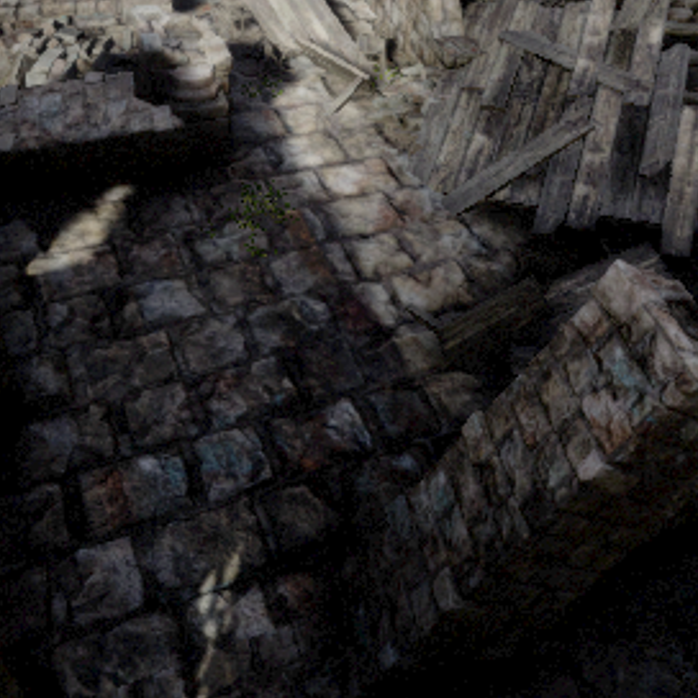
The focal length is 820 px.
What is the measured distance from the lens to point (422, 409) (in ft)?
36.3

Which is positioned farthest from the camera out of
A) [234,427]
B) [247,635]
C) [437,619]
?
[234,427]

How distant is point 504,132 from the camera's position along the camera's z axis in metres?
14.3

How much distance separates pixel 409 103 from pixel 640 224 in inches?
199

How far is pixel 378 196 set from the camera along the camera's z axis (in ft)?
45.3

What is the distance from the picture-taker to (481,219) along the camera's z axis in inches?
537

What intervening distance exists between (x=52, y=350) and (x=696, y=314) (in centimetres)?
812

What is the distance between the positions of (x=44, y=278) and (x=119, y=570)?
15.4ft

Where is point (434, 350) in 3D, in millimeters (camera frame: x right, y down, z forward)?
(1239, -52, 11723)

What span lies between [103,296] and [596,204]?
25.7 ft

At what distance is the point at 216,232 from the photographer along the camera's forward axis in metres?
12.9

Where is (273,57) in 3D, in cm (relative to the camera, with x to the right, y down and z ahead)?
(-151, -588, 1582)

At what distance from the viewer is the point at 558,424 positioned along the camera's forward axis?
717 centimetres

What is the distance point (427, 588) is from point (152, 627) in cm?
296

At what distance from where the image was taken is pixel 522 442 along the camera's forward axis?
295 inches

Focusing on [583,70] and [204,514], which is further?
[583,70]

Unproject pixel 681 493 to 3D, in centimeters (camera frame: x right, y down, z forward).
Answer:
(289, 120, 728)

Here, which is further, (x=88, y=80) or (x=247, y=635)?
(x=88, y=80)

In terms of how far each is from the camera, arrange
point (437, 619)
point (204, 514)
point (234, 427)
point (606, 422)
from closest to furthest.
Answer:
point (606, 422) → point (437, 619) → point (204, 514) → point (234, 427)

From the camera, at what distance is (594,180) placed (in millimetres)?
13352

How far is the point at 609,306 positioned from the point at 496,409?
1.54 m

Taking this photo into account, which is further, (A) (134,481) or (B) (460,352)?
(B) (460,352)

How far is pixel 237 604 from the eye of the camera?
30.5ft
